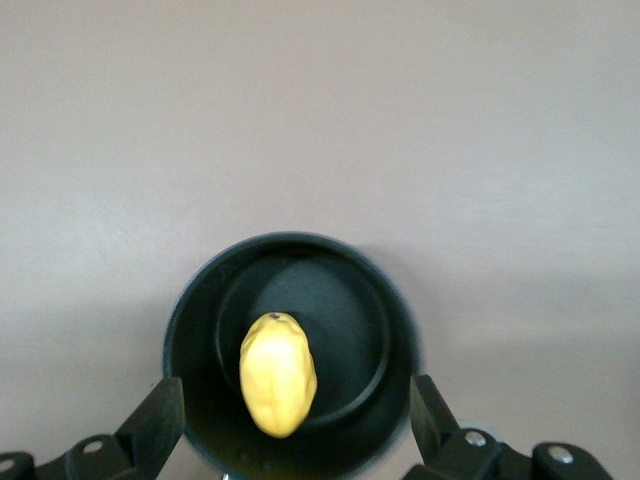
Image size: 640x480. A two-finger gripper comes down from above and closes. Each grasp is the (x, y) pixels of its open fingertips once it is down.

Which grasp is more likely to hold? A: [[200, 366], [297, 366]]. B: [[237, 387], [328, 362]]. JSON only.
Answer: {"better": "B", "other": "finger_hits_object"}

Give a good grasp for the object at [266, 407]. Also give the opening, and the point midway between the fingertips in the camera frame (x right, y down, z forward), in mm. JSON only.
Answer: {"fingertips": [[234, 377], [328, 361]], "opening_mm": 75, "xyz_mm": [-32, 99, 299]}

